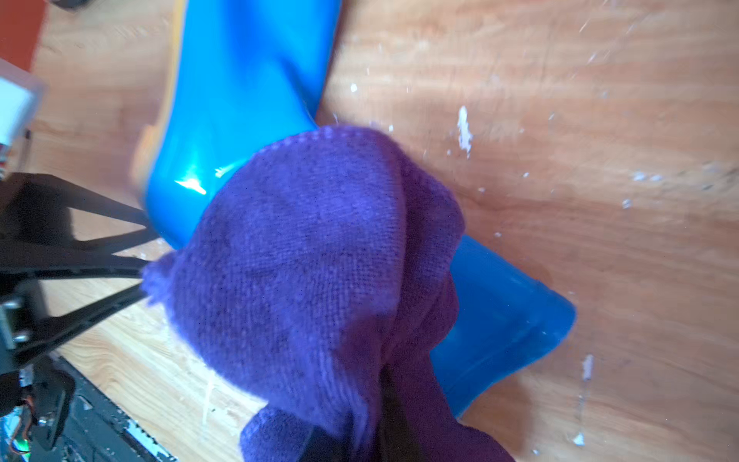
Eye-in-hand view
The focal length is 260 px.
(1) What is the range offset of the point at (575,302) behind the purple cloth near (304,255)?
Solution: 74 mm.
(2) What is the range offset of the point at (545,36) behind the point at (259,214)?
Solution: 94 mm.
(3) What is the range offset of the point at (214,409) behind the point at (622,245)?
Solution: 86 mm.
(4) Depth to the point at (499,217), please.
Solution: 159 mm.
